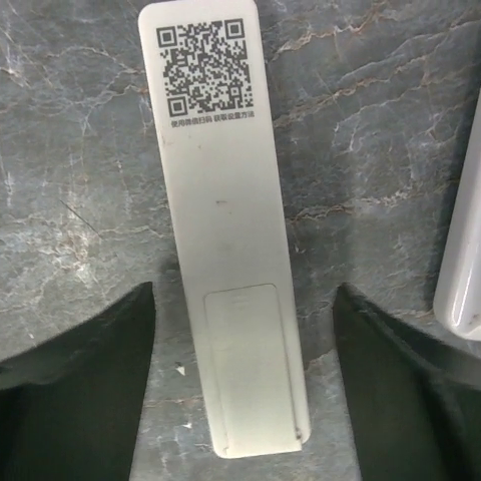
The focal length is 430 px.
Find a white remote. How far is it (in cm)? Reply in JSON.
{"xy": [199, 34], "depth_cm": 12.6}
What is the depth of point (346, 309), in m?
0.127
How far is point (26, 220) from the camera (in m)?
0.153
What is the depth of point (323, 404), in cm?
17.2
